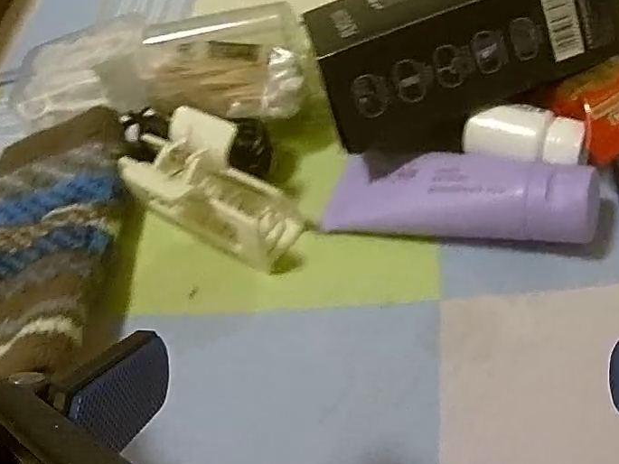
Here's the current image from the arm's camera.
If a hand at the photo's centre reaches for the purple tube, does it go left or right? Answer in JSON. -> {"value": "right"}
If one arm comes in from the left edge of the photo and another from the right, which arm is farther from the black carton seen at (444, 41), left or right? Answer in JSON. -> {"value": "left"}
